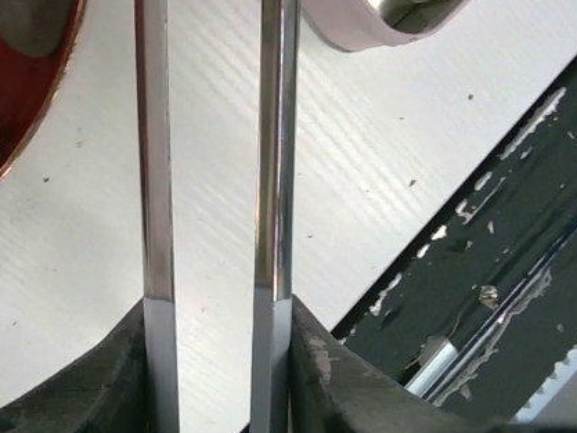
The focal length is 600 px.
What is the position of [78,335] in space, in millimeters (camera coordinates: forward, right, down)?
(263, -96, 54)

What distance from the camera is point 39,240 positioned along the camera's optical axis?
25.0cm

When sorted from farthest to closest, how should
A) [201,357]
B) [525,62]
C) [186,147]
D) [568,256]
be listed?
[568,256] → [525,62] → [201,357] → [186,147]

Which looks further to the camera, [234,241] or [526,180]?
[526,180]

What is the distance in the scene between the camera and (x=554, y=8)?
30.6 cm

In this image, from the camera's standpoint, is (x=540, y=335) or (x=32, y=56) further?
(x=540, y=335)

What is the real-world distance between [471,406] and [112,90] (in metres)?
0.247

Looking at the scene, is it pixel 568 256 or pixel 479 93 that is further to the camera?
pixel 568 256

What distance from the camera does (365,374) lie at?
3.74 inches

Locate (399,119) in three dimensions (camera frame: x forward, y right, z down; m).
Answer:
(0.291, 0.051, -0.046)

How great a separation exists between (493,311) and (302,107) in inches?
5.99

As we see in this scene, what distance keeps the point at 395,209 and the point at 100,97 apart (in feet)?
0.488

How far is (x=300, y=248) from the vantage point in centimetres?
28.8

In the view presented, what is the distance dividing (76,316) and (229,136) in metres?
0.106

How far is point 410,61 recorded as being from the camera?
287mm

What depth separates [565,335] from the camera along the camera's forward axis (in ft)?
1.124

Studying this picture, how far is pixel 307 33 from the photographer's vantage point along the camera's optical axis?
270 mm

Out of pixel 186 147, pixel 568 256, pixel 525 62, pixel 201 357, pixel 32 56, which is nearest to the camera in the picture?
pixel 32 56

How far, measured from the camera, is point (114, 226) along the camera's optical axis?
25.9cm

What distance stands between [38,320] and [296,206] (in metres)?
0.128

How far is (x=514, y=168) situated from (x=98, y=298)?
0.704 feet

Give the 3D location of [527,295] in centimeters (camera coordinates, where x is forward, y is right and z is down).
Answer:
(33.0, 12.6, 4.2)

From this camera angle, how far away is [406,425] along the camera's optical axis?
0.236 ft
